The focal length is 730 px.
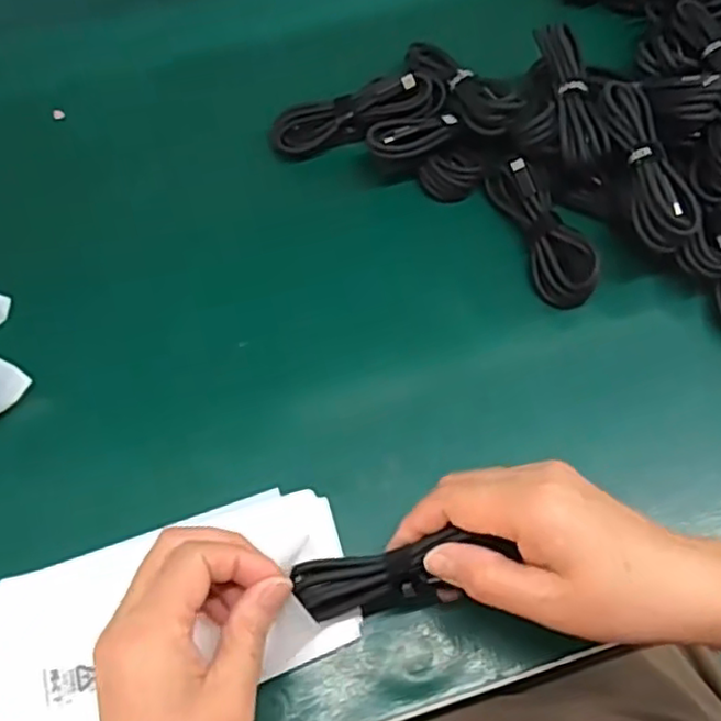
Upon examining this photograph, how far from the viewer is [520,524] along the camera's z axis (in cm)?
29.8

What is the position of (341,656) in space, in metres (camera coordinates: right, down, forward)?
(-0.010, 0.147, 0.362)

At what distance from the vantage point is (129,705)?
0.899ft

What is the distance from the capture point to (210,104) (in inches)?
21.25

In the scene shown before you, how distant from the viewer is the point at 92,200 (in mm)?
496

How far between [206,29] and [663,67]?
0.334 metres

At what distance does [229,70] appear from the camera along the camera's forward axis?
55.3 centimetres

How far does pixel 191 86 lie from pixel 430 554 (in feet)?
1.304

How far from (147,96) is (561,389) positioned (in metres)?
0.362

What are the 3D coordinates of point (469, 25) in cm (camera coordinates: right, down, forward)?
(8.5, -26.1, 56.8)

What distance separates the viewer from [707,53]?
1.532 feet

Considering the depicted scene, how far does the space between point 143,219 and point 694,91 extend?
354 millimetres

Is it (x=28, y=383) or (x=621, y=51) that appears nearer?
(x=28, y=383)

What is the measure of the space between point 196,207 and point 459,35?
249 millimetres

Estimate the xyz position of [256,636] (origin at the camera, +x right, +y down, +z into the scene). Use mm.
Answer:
(-44, 116, 306)

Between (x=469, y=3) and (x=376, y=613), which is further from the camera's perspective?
(x=469, y=3)

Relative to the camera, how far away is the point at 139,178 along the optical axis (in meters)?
0.509

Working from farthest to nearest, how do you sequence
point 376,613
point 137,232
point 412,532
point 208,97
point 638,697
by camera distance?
1. point 208,97
2. point 137,232
3. point 638,697
4. point 376,613
5. point 412,532

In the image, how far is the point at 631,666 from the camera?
1.456ft

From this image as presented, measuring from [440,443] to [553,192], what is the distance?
0.181 metres

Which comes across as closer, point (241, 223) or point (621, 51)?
point (241, 223)

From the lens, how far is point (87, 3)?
0.552 metres

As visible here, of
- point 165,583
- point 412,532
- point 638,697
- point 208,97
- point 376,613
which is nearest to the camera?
point 165,583
